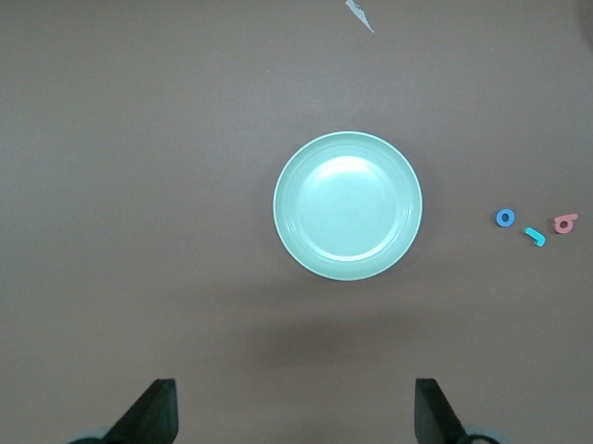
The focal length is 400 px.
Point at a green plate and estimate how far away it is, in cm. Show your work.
Location: (347, 191)
Edges: (347, 132), (347, 280)
Span in the image = 280 - 132 = 148 px
True span ≈ 19.6 cm
Distance = focal length · true span / span in the image = 400 · 19.6 / 148 = 53.0 cm
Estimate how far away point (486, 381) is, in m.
0.588
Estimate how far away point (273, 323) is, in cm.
58.0
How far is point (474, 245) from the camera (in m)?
0.565
